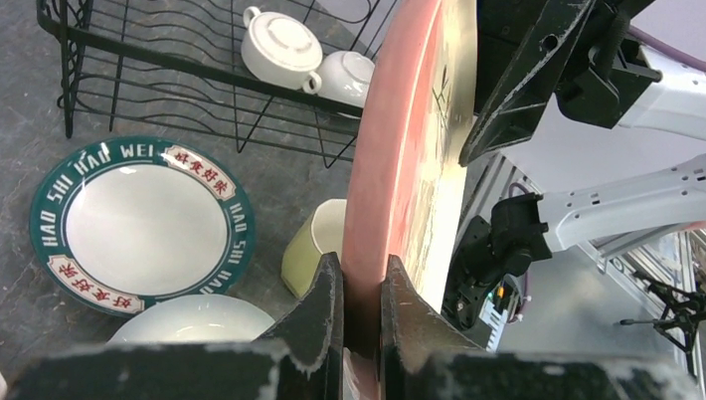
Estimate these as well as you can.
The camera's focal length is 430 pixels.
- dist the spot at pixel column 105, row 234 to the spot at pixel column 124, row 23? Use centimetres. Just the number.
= 30.2
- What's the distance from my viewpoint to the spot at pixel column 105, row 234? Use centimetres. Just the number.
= 41.9
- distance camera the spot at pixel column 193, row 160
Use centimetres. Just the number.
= 49.2
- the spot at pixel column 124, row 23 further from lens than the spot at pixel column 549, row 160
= no
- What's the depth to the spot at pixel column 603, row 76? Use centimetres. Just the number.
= 32.5
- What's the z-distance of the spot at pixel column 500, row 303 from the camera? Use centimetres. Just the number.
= 63.7
